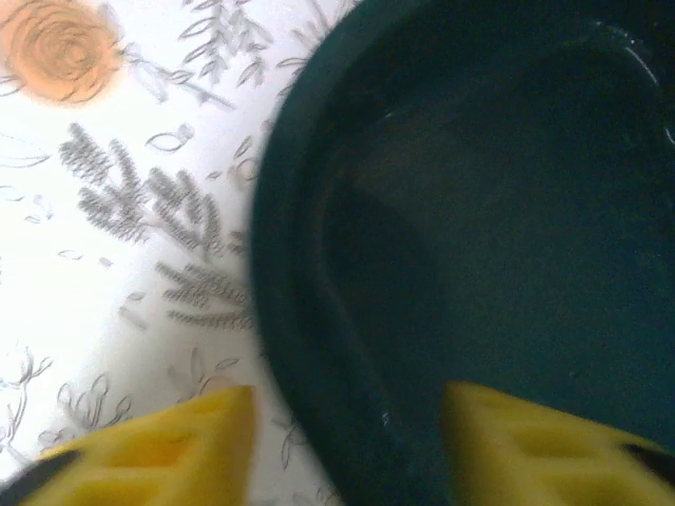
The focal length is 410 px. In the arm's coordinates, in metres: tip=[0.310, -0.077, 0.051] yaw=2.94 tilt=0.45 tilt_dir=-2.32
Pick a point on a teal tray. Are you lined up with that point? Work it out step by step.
Teal tray: at (285, 264)
Where the gripper would land: (319, 357)
Gap right in the image ≈ -0.010 m
Gap up in the image ≈ 0.030 m
Image right, in the arm's axes = (cos(yaw), sin(yaw)) = (cos(2.94), sin(2.94)) = (-0.980, 0.200)
Image up, in the arm's axes = (-sin(yaw), cos(yaw)) = (-0.200, -0.980)
Move = gap right × image right + gap up × image up = -0.010 × (-0.980, 0.200) + 0.030 × (-0.200, -0.980) = (0.004, -0.031) m
New position = tip + move = (0.310, -0.077) + (0.004, -0.031) = (0.314, -0.108) m
Distance to move = √(0.004² + (-0.031)²) = 0.031 m
Lined up (within 0.02 m)? 0.031 ≥ 0.02, so no
